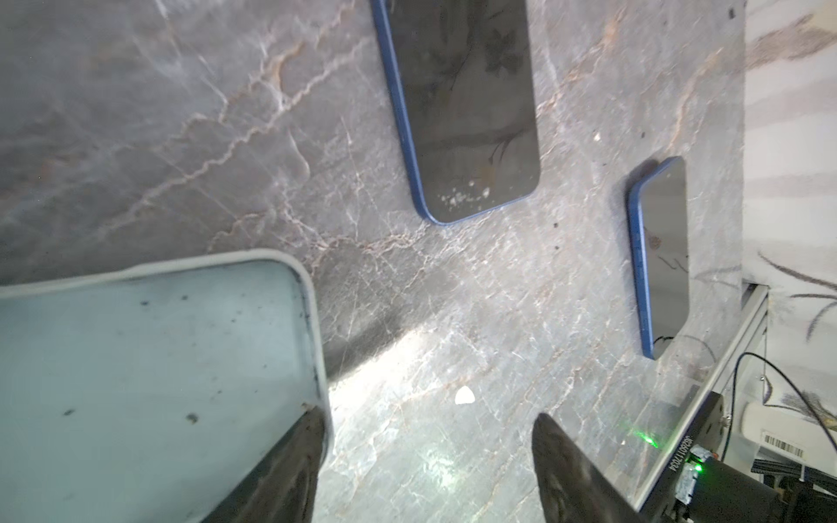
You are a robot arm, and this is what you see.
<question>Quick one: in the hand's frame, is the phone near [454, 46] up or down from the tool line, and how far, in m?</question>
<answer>up 0.106 metres</answer>
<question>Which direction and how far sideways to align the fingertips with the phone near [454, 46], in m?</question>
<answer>right 0.012 metres</answer>
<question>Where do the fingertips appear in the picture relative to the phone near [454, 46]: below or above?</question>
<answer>below</answer>
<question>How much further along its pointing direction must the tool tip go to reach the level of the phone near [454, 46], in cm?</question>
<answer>7.4 centimetres</answer>
